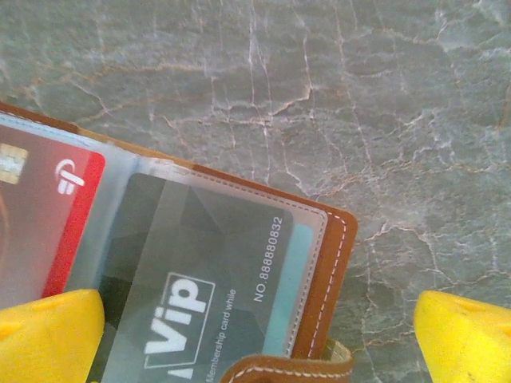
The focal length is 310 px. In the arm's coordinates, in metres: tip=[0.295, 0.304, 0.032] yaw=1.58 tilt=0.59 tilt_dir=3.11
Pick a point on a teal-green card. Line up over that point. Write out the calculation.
Teal-green card: at (207, 272)
Spot straight below the gripper: (259, 304)
Error right in the image ≈ -0.016 m
Error up in the image ≈ 0.010 m
Image right, in the arm's axes = (cos(yaw), sin(yaw)) = (cos(1.58), sin(1.58)) = (-0.009, 1.000)
Image up, in the arm's axes = (-sin(yaw), cos(yaw)) = (-1.000, -0.009)
Move = error right * image right + error up * image up = -0.016 * (-0.009, 1.000) + 0.010 * (-1.000, -0.009) = (-0.010, -0.016) m
New position = tip + move = (0.295, 0.304) + (-0.010, -0.016) = (0.285, 0.288) m
Distance to move = sqrt((-0.010)^2 + (-0.016)^2) = 0.019 m
Already lined up (within 0.02 m)? 0.019 < 0.02, so yes
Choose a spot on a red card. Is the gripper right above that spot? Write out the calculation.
Red card: at (48, 215)
Spot straight below the gripper: (259, 304)
Error right in the image ≈ -0.063 m
Error up in the image ≈ 0.027 m
Image right, in the arm's axes = (cos(yaw), sin(yaw)) = (cos(1.58), sin(1.58)) = (-0.009, 1.000)
Image up, in the arm's axes = (-sin(yaw), cos(yaw)) = (-1.000, -0.009)
Move = error right * image right + error up * image up = -0.063 * (-0.009, 1.000) + 0.027 * (-1.000, -0.009) = (-0.026, -0.063) m
New position = tip + move = (0.295, 0.304) + (-0.026, -0.063) = (0.269, 0.241) m
Distance to move = sqrt((-0.026)^2 + (-0.063)^2) = 0.068 m
Lined up (within 0.02 m)? 0.068 >= 0.02, so no
